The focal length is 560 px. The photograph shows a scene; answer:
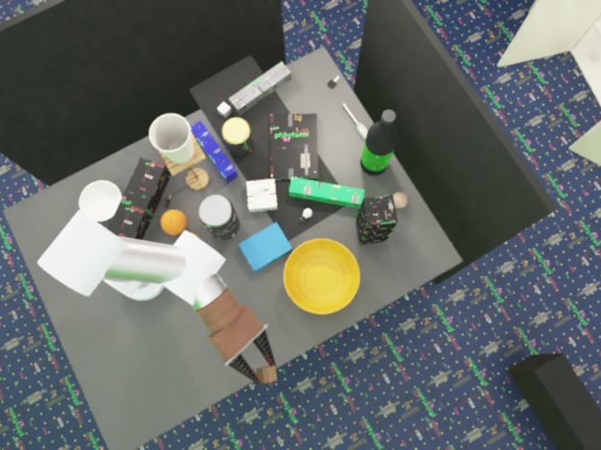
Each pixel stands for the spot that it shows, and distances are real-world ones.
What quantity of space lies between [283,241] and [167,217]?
0.31 meters

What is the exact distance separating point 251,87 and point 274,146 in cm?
18.2

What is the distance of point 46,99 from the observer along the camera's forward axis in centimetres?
168.6

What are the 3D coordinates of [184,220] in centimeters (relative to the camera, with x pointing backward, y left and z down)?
(-147.2, 30.5, -1.1)

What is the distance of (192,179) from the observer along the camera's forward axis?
1.53m

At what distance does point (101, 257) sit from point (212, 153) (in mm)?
692

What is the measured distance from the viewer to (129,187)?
4.814ft

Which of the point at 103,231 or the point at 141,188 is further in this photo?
the point at 141,188

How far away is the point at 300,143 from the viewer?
1551 mm

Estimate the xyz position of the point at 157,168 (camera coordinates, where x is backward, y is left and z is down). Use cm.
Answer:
(-148.0, 37.9, -15.0)

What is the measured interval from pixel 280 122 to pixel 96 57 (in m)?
0.58

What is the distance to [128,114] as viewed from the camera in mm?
1982

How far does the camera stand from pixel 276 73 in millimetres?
1578

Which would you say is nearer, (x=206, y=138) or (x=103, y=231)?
(x=103, y=231)

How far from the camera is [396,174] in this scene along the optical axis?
153.8cm

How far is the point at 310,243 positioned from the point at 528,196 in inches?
21.05

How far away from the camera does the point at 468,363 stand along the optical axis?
2.28 m

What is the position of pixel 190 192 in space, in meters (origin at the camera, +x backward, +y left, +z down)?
(-1.534, 0.303, -0.089)

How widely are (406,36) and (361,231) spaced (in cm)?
52.4

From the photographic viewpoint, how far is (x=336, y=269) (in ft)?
4.82
